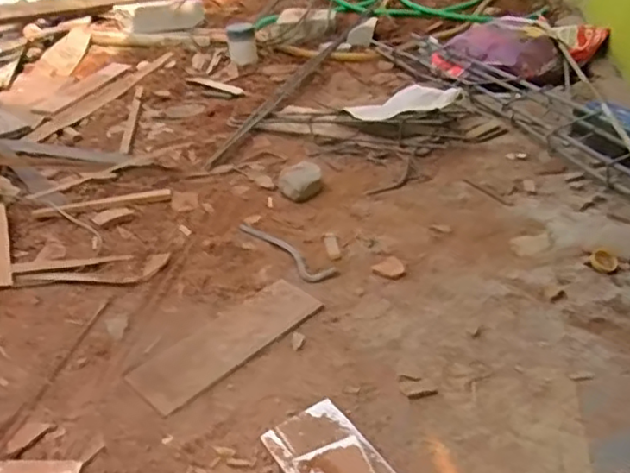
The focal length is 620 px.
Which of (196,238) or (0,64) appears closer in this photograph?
(196,238)

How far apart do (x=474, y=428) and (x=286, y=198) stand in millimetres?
638

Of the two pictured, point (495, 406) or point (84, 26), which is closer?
point (495, 406)

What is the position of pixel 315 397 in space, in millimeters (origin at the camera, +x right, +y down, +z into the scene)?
(0, 208, 799)

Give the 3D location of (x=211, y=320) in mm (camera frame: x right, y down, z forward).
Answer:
(-157, 127, 927)

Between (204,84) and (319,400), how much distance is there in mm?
1328

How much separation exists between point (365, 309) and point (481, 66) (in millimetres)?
1053

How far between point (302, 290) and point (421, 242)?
245 mm

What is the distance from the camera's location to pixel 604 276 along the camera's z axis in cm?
98.7

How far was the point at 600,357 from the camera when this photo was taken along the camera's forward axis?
2.739ft

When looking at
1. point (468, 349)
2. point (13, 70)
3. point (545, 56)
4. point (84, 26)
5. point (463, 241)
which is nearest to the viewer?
point (468, 349)

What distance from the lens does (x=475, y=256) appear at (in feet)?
3.425

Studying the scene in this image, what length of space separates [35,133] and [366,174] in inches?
33.41

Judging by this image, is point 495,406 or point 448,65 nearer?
point 495,406

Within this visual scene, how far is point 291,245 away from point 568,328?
469 mm

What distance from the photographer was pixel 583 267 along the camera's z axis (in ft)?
3.305

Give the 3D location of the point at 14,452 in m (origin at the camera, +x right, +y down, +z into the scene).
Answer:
(-0.364, 0.262, 0.738)

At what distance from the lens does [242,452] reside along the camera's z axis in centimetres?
73.7

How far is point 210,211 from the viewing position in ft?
3.925

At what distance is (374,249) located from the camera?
3.552ft

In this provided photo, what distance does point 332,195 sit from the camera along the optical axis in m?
1.268

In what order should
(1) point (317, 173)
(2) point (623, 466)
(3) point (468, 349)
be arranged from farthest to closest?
(1) point (317, 173), (3) point (468, 349), (2) point (623, 466)

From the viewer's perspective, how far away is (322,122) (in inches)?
59.59
